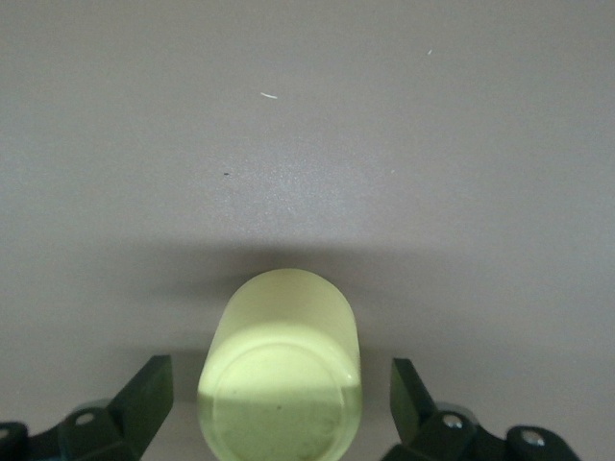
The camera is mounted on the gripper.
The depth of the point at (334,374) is 12.2 cm.
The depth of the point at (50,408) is 20.2 cm.
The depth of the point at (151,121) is 20.3 cm.
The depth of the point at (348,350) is 13.0 cm.
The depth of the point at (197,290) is 20.4 cm.
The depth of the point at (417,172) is 20.7 cm.
